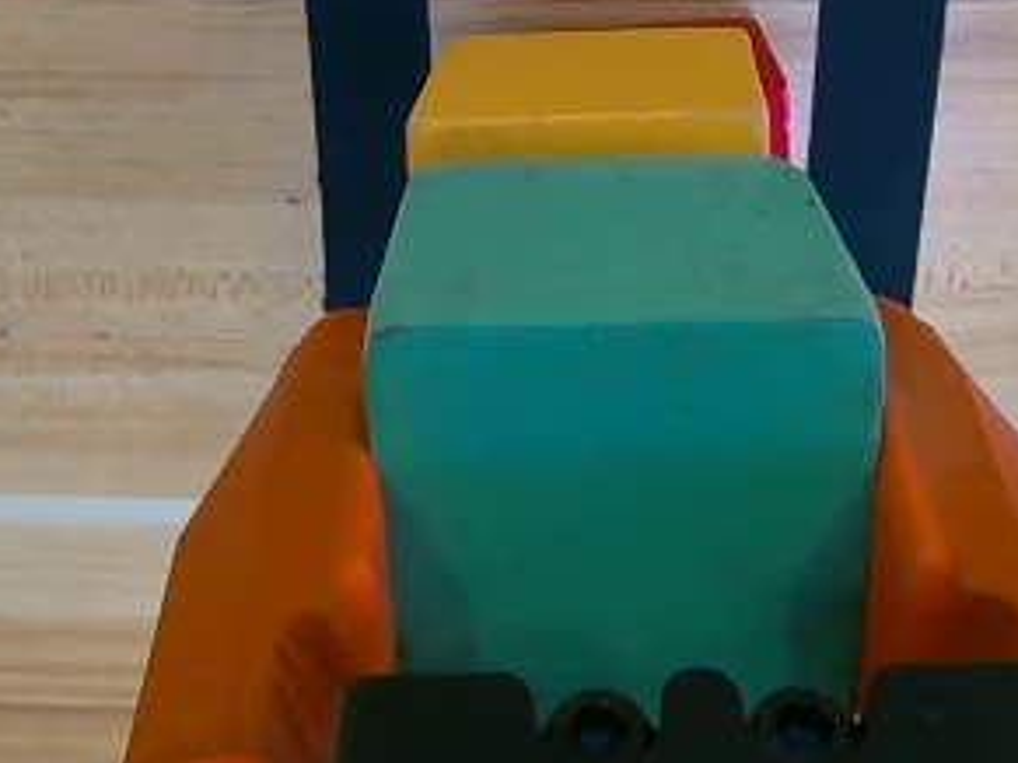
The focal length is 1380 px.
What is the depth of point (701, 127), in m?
0.148
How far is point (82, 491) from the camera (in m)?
0.263
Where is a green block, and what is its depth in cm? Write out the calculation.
Position in the image: (620, 351)
Endpoints: (372, 435), (879, 435)
Apparent size = 879 - 372 = 507 px
True size ≈ 4.3 cm
Distance = focal length * true size / apparent size = 1380 * 4.3 / 507 = 11.7 cm
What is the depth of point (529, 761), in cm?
7.6
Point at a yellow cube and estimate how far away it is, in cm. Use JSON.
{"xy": [638, 89], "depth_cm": 15.6}
